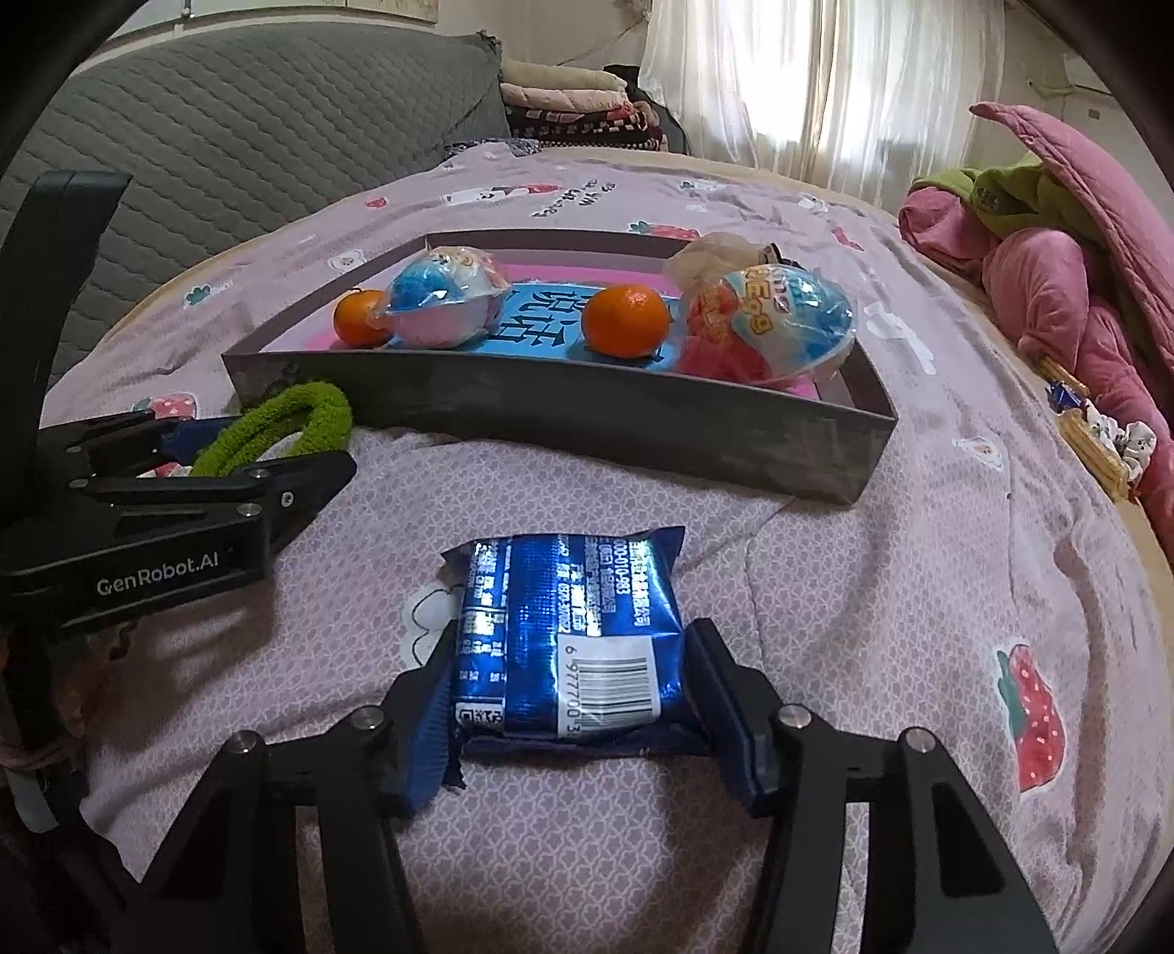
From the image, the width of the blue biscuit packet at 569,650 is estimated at 51 millimetres.
